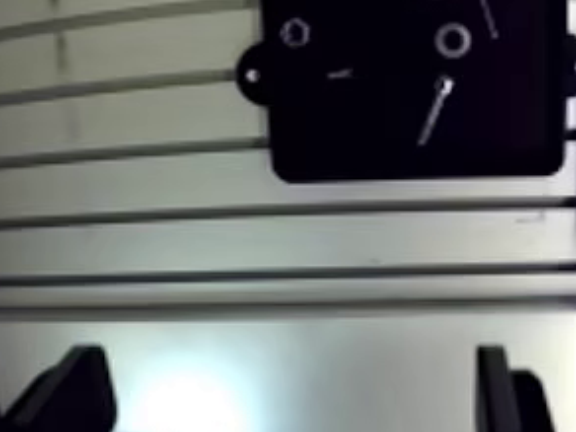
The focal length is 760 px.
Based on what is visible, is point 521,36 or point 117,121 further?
point 117,121

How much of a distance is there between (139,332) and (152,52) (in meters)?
0.215

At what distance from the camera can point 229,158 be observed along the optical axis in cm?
54.4

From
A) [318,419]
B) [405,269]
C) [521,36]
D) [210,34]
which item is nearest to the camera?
[521,36]

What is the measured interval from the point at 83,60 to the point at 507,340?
0.377 m

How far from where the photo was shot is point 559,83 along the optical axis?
1.549ft

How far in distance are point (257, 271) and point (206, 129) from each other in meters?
0.114

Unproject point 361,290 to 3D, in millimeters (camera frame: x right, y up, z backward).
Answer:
(55, -56, -561)

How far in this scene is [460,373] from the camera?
0.556m

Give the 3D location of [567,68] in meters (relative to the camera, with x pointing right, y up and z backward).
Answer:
(0.182, 0.101, -0.472)

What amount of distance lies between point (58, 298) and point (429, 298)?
300 mm

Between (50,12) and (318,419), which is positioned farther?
(318,419)

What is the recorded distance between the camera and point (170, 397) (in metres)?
0.605

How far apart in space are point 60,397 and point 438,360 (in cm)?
43.9

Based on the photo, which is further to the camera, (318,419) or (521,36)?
(318,419)

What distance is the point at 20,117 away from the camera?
1.834 feet

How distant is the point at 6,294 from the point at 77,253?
3.38 inches

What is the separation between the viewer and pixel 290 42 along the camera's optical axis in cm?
49.6

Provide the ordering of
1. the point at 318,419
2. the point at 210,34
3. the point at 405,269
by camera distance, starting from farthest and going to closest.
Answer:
1. the point at 318,419
2. the point at 405,269
3. the point at 210,34

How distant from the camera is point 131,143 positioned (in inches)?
21.70

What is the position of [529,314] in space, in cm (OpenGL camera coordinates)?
(17.4, -7.1, -52.5)

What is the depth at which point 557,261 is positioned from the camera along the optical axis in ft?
1.741

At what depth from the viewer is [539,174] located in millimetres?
492
